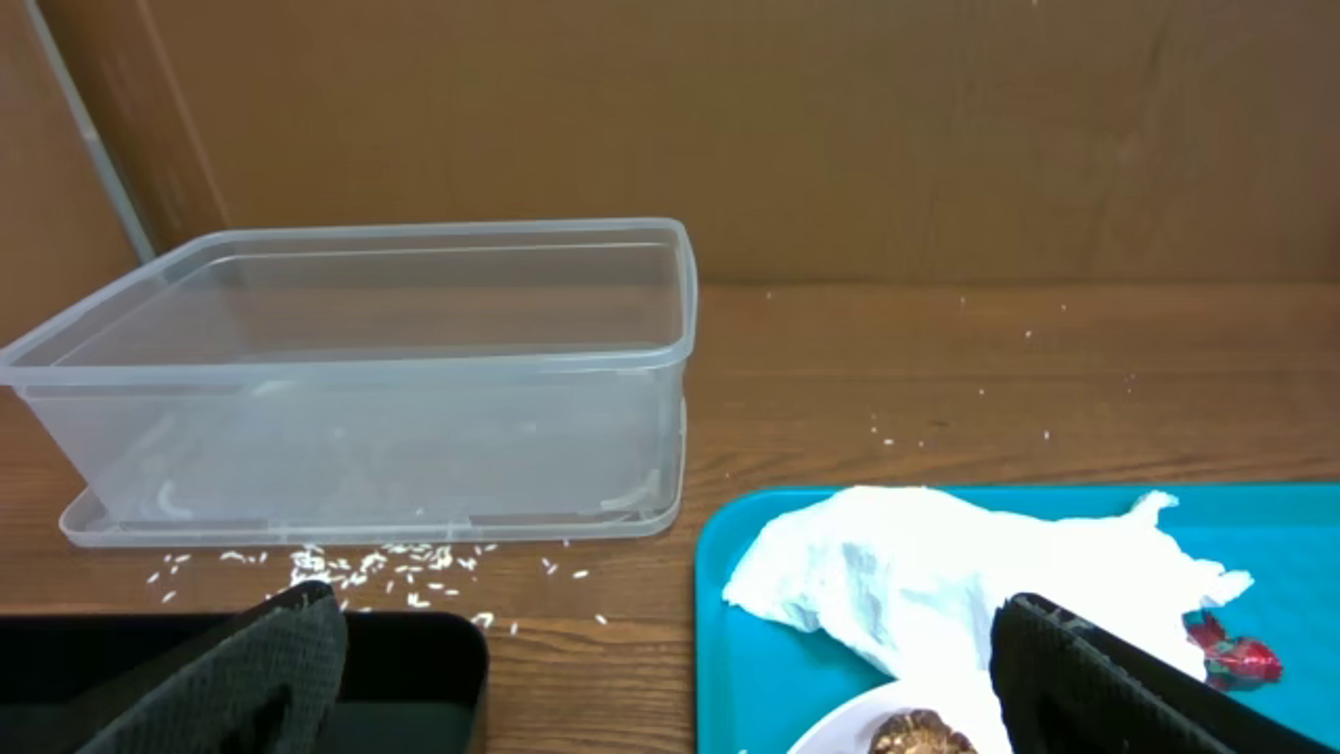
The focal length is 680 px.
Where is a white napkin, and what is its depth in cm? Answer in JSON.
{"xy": [890, 566], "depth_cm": 26.4}
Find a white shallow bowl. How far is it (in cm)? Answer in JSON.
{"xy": [959, 698], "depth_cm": 23.9}
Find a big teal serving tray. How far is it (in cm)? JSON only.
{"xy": [779, 673], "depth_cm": 26.8}
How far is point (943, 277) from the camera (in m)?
0.60
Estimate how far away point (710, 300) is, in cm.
58.4
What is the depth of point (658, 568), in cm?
32.3
